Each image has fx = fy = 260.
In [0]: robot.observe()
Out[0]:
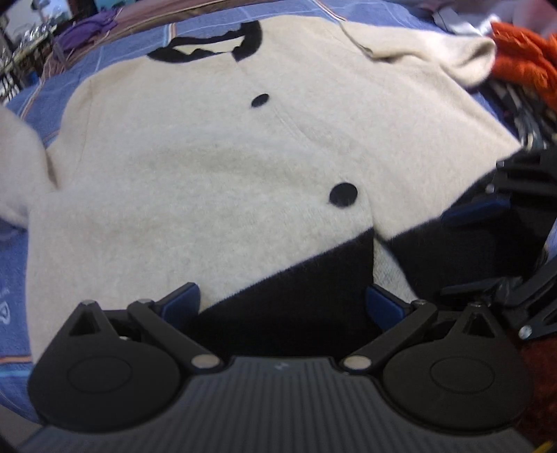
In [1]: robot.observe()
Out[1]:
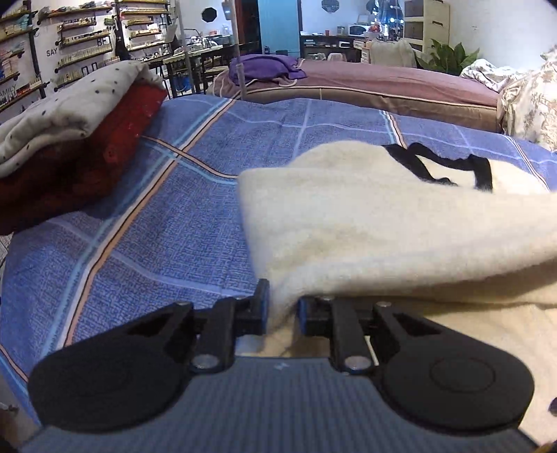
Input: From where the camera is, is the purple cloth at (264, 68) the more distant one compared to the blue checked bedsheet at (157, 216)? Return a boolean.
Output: True
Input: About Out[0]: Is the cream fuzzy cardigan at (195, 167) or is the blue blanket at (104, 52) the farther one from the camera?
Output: blue blanket
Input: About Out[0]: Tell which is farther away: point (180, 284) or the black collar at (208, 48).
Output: black collar at (208, 48)
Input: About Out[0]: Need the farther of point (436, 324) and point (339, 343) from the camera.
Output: point (339, 343)
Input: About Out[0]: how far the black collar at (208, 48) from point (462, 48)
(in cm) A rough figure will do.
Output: 37
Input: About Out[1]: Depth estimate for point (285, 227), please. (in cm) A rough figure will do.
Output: 16
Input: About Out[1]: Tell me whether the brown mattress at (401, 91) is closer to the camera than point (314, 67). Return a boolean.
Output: True
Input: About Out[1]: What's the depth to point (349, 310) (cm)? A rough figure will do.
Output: 9
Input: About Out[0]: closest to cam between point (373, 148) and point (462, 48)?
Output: point (373, 148)
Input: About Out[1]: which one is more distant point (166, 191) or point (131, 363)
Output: point (166, 191)
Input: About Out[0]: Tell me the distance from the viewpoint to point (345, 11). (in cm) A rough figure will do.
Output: 35
